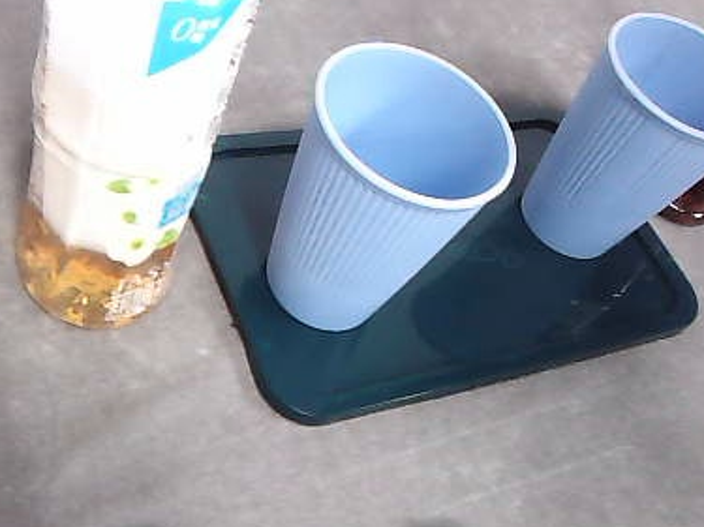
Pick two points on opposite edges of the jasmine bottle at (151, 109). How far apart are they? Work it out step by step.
True size: about 6.1 cm
Edge pixels: (32, 97), (220, 117)
Size in the image = sqrt((220 - 32)^2 + (117 - 97)^2) = 189 px
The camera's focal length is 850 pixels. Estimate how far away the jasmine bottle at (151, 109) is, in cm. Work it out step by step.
Distance = focal length * true size / size in the image = 850 * 6.1 / 189 = 27.4 cm
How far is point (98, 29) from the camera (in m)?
0.24
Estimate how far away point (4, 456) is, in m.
0.33
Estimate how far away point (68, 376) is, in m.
0.35
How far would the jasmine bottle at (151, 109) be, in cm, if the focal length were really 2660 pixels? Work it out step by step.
Distance = focal length * true size / size in the image = 2660 * 6.1 / 189 = 85.9 cm
